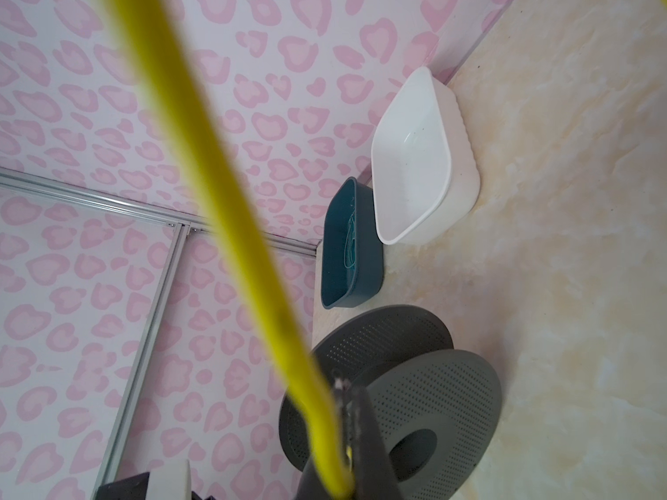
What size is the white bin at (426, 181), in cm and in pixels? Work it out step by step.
Real size ≈ 25.0 cm
Edge pixels: (417, 69), (430, 239)
Size in pixels = √((430 - 417)² + (239 - 69)²) = 170 px
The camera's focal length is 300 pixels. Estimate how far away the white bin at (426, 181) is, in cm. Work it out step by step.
Depth = focal length · real size / size in pixels = 300 · 25.0 / 170 = 44.1 cm
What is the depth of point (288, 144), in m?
0.652
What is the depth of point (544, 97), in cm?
32.0
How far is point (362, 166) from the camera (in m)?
0.700
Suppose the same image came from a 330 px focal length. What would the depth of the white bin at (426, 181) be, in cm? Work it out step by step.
Depth = focal length · real size / size in pixels = 330 · 25.0 / 170 = 48.5 cm
